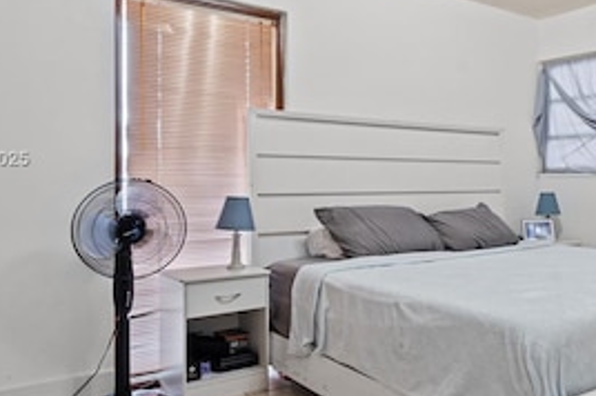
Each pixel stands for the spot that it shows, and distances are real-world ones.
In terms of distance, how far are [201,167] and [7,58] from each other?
42.0 inches

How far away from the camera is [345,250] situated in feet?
11.7

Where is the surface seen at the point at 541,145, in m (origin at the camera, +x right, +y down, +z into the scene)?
(2.08, -0.44, 4.99)

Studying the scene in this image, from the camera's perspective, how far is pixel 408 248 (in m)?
3.68

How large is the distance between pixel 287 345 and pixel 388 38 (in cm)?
221

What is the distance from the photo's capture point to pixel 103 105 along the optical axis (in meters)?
3.52

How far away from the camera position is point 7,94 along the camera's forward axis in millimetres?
3337

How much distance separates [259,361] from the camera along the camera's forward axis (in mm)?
3552

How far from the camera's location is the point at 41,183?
11.2 feet

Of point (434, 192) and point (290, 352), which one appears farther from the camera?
point (434, 192)

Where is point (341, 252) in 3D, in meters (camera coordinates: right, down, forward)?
(0.27, 0.31, 3.60)

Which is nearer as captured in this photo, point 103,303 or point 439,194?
point 103,303

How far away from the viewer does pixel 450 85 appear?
4.61 meters

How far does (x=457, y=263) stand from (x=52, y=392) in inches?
80.5

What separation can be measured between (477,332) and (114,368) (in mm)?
2033

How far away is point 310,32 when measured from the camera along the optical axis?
13.3 ft

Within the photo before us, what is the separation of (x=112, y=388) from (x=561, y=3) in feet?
13.1

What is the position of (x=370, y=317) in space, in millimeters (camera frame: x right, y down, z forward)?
(324, 503, 2680)

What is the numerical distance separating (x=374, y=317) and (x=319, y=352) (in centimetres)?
54

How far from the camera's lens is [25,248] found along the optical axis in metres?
3.39

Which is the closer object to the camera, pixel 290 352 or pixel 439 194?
pixel 290 352
